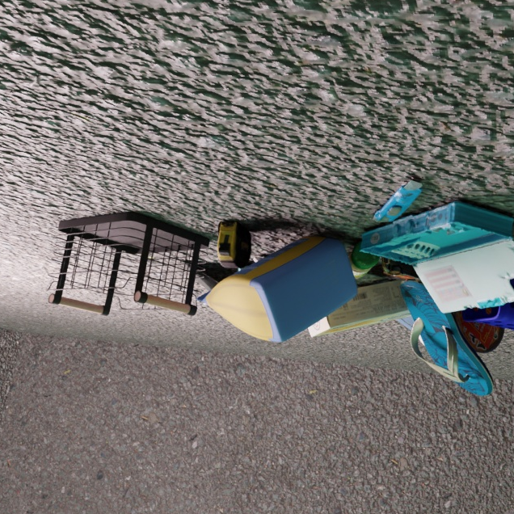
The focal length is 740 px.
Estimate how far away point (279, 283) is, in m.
1.050
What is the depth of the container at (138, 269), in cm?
119.0
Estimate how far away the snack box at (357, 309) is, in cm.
126.3
